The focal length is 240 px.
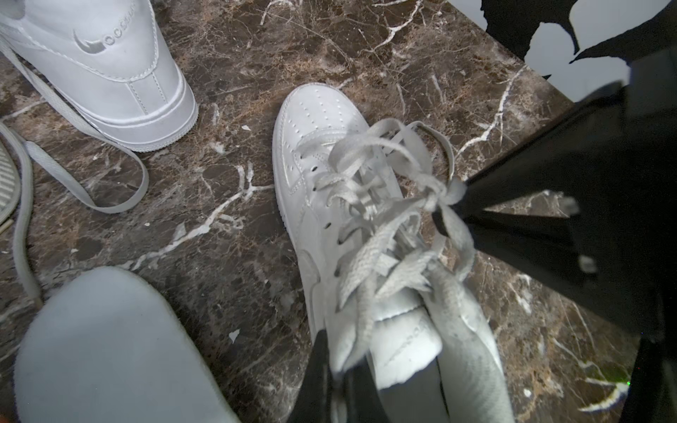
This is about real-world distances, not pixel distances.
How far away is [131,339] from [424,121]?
0.303 m

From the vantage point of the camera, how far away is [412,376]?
92 mm

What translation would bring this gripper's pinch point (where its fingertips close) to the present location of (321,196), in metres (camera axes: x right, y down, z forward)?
(-0.006, -0.055, 0.028)

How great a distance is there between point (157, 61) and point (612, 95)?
0.732 feet

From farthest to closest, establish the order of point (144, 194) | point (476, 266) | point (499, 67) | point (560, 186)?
point (499, 67), point (476, 266), point (144, 194), point (560, 186)

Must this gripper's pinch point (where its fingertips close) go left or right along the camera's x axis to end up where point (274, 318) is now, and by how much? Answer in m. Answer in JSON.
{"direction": "left", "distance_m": 0.042}

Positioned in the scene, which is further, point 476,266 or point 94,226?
point 476,266

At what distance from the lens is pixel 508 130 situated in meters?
0.282

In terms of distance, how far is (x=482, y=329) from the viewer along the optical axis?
8.5cm

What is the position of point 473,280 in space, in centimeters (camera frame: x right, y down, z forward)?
(12.3, 6.2, 20.8)

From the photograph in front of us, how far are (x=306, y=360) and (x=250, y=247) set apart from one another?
0.286 ft

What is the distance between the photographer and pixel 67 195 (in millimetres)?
178

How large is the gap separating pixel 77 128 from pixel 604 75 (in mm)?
627

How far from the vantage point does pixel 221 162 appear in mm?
208

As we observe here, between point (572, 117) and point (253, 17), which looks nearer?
point (572, 117)

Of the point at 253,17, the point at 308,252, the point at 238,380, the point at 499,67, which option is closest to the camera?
the point at 308,252

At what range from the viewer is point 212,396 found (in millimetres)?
135

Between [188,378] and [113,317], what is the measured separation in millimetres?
61

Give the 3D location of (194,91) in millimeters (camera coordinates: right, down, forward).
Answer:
(-132, -102, 228)

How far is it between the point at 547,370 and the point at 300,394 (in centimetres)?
23.6

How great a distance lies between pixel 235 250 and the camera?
0.185 metres

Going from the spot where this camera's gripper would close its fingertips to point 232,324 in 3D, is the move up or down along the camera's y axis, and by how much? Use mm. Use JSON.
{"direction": "down", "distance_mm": 28}

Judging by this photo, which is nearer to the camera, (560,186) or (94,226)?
(560,186)

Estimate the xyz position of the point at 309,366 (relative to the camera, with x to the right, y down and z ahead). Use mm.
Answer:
(-7, 48, 75)

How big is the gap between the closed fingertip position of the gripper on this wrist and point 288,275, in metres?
0.096

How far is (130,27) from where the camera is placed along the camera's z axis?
13.2 cm

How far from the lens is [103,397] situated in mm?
132
